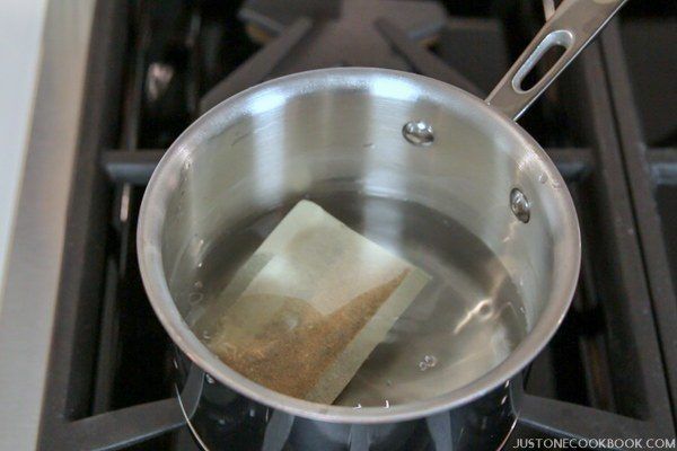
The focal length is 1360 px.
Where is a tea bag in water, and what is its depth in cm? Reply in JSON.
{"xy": [309, 307], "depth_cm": 55.5}
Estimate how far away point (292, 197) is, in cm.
59.3
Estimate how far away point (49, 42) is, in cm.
61.2
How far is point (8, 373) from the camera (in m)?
0.53
